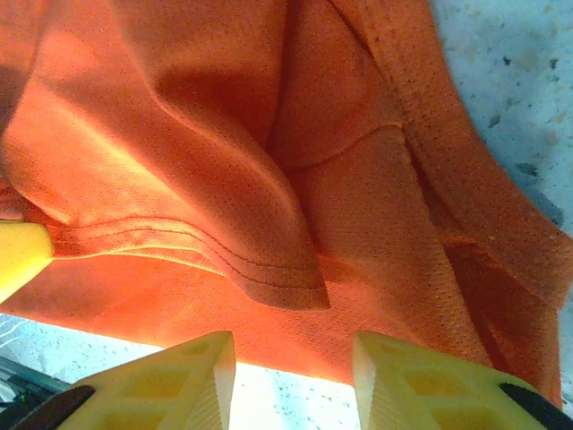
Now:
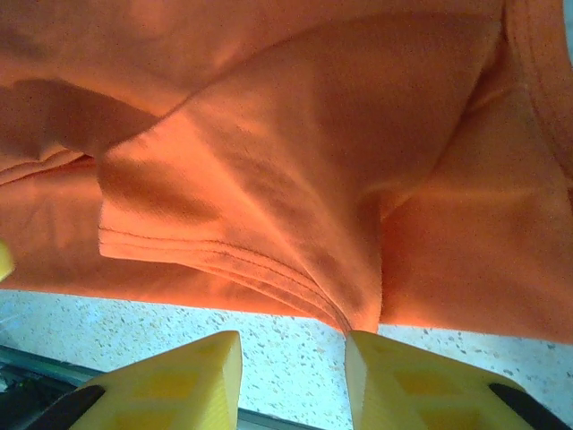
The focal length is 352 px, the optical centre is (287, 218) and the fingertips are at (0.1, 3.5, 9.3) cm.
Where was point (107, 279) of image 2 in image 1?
[61, 310]
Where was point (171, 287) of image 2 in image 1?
[111, 323]
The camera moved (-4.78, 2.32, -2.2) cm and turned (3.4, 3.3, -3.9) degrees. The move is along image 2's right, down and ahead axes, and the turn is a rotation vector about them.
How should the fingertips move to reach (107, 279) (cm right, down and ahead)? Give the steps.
In image 1: (61, 310)
Lens distortion: small
With the camera's turn undone = (61, 310) rotated by (-3.4, -3.3, 3.9) degrees = (20, 320)
Parallax in x = 20 - 107 = -87 px
Pixels from centre = 20 - 287 = -267 px
Depth = (focal length · move right - pixels from centre · move ahead) / parallax = (352 · (-4.78) - (-267) · (-2.2)) / (-87) = (-1682.56 - 587.4) / (-87) = -2269.96 / (-87) = 26.1 cm
Right of the camera ≈ -13.5 cm
Down from the camera ≈ 4.6 cm
From the fingertips = (right, down, depth) - fingertips = (-13.5, 4.6, 26.1) - (0.1, 3.5, 9.3) = (-13.6, 1.1, 16.8) cm
Between the fingers? no
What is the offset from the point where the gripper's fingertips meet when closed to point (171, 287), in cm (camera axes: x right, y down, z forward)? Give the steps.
In image 1: (111, 323)
Lens distortion: small
With the camera's turn undone = (111, 323) rotated by (-3.4, -3.3, 3.9) degrees = (73, 336)
Parallax in x = 73 - 171 = -98 px
Pixels from centre = 73 - 287 = -214 px
Depth = (focal length · move right - pixels from centre · move ahead) / parallax = (352 · (-4.78) - (-214) · (-2.2)) / (-98) = (-1682.56 - 470.8) / (-98) = -2153.36 / (-98) = 22.0 cm
Right of the camera = (x - centre x) · depth / focal length = (171 - 287) · 22.0 / 352 = -7.2 cm
Down from the camera = (y - centre y) · depth / focal length = (287 - 218) · 22.0 / 352 = 4.3 cm
From the fingertips = (right, down, depth) - fingertips = (-7.2, 4.3, 22.0) - (0.1, 3.5, 9.3) = (-7.3, 0.8, 12.7) cm
Between the fingers? no
